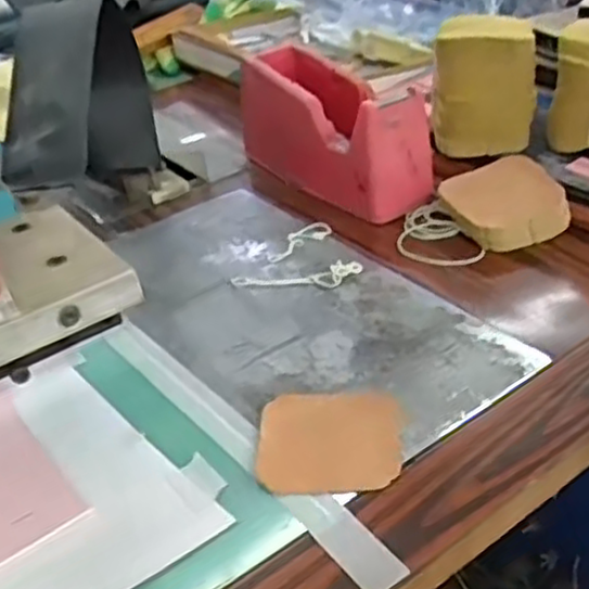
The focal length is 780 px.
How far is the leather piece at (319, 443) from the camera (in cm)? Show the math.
Endpoints: (256, 444), (402, 444)
Physical size ≈ 8.3 cm
Size in pixels = 402 − 256 = 146 px
Distance = focal length × physical size / size in pixels = 780 × 8.3 / 146 = 44.3 cm
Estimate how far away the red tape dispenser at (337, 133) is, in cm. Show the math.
Endpoints: (241, 96), (433, 172)
Physical size ≈ 17.8 cm
Size in pixels = √((433 − 241)² + (172 − 96)²) = 206 px
Distance = focal length × physical size / size in pixels = 780 × 17.8 / 206 = 67.4 cm
